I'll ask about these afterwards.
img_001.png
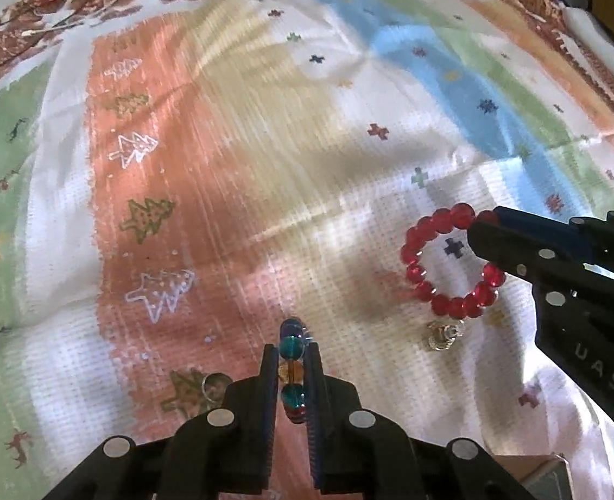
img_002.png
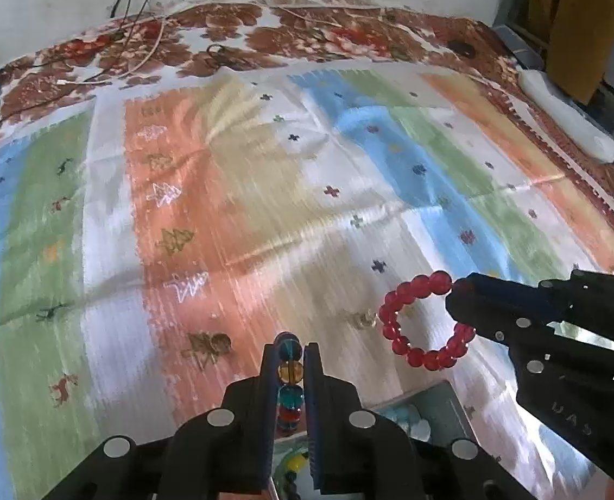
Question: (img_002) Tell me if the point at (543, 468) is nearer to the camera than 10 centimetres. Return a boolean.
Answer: false

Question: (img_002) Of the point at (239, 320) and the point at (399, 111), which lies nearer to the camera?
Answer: point at (239, 320)

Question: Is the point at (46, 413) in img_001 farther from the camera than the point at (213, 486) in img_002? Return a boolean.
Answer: true

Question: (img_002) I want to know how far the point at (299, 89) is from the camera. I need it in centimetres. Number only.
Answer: 55.7

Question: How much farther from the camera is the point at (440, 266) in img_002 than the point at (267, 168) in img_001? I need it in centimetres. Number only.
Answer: 12.3

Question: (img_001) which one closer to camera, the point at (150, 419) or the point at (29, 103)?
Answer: point at (150, 419)

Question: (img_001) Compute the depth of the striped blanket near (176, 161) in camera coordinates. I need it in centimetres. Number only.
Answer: 23.5

